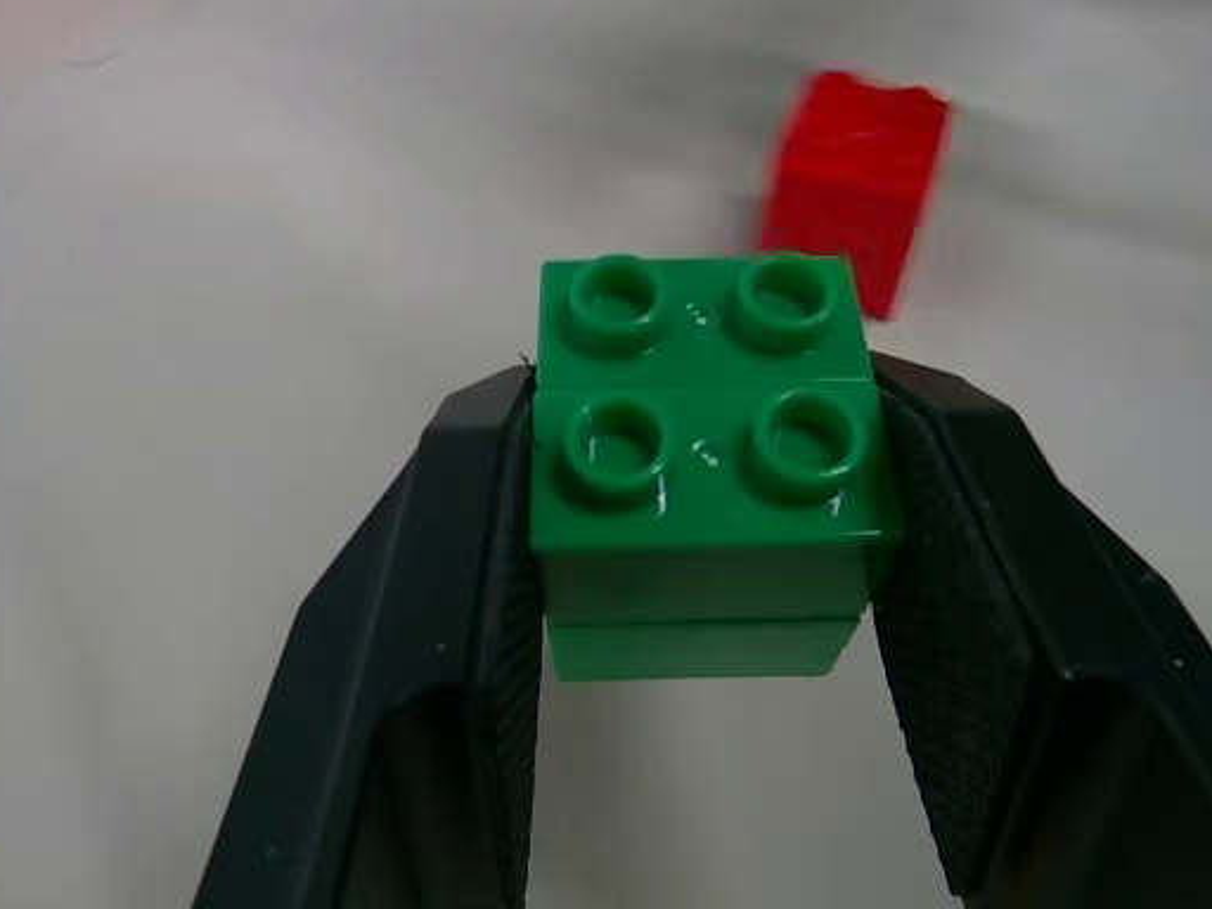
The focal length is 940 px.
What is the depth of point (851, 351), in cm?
8.7
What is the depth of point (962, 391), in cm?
8.1
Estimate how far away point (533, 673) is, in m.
0.074
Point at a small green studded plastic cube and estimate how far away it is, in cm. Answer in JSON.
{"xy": [713, 488], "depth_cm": 7.8}
